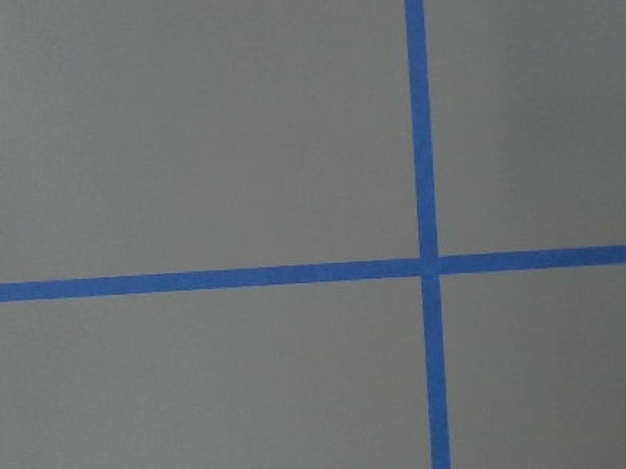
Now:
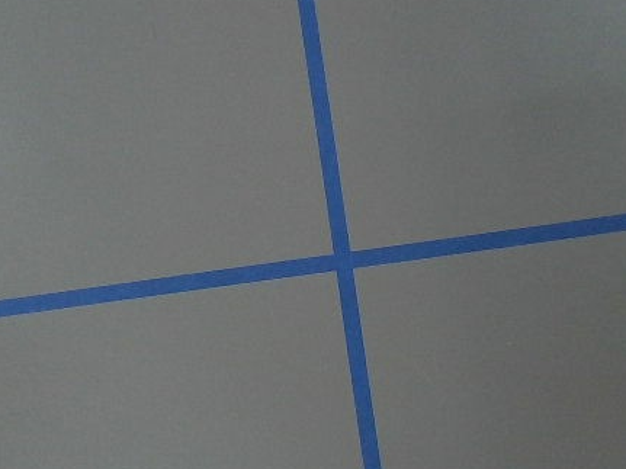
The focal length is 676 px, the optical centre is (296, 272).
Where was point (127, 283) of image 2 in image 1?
[190, 272]
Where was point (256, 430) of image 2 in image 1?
[320, 440]
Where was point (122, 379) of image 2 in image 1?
[179, 375]
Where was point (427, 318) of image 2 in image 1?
[516, 335]
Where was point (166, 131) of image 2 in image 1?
[243, 105]
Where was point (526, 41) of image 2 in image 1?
out of view
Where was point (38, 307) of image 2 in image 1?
[92, 290]
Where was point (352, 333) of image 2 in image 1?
[432, 345]
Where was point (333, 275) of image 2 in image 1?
[417, 280]
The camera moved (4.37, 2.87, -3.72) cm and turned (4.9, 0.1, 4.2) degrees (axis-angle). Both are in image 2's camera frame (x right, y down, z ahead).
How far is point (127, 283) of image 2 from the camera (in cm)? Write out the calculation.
Same point in image 1: (190, 272)
Lens distortion: small
With the camera's turn undone = (190, 272) rotated by (-4.9, -0.1, -4.2) degrees = (191, 338)
Parallax in x = 191 − 127 = 64 px
Pixels from centre = 191 − 296 = -105 px
Depth = (focal length × move right − pixels from centre × move ahead) ÷ parallax = (676 × 4.37 − (-105) × (-3.72)) ÷ 64 = (2954.12 − 390.6) ÷ 64 = 2563.52 ÷ 64 = 40.1 cm
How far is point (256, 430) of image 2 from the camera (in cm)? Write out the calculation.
Same point in image 1: (320, 440)
Lens distortion: small
With the camera's turn undone = (320, 440) rotated by (-4.9, -0.1, -4.2) degrees = (334, 501)
Parallax in x = 334 − 256 = 78 px
Pixels from centre = 334 − 296 = 38 px
Depth = (focal length × move right − pixels from centre × move ahead) ÷ parallax = (676 × 4.37 − 38 × (-3.72)) ÷ 78 = (2954.12 − (-141.36)) ÷ 78 = 3095.48 ÷ 78 = 39.7 cm
